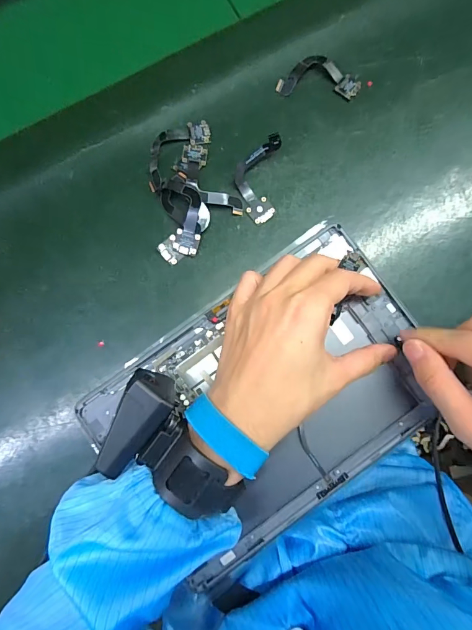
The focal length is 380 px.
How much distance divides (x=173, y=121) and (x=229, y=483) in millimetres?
300

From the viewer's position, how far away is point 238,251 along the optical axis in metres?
0.334

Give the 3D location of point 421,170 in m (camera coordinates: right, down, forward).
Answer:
(0.163, -0.127, 0.333)

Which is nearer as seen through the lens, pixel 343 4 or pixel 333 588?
pixel 333 588

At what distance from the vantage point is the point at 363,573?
275mm

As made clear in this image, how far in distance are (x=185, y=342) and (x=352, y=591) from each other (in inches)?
8.35

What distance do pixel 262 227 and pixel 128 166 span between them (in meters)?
0.130

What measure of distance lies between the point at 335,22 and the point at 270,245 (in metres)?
0.219

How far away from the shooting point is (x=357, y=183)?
336 millimetres

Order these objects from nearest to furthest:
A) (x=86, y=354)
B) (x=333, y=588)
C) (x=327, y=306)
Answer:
1. (x=327, y=306)
2. (x=333, y=588)
3. (x=86, y=354)

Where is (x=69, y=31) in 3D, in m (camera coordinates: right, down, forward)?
(-0.153, -0.259, 0.345)

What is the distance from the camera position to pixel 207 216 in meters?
0.331

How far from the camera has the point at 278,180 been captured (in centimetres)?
33.8

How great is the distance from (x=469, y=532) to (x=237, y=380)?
0.351 meters

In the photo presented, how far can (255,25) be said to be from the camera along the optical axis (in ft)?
1.153

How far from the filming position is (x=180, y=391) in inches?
11.64

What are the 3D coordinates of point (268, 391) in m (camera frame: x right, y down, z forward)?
(0.020, 0.047, 0.232)

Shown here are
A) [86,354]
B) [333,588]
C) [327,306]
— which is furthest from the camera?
[86,354]

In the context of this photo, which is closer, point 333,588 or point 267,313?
point 267,313

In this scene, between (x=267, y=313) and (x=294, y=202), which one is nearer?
(x=267, y=313)

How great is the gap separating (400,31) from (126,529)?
1.505 ft

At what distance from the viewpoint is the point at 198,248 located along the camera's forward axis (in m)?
0.329

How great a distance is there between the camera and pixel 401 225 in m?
0.329
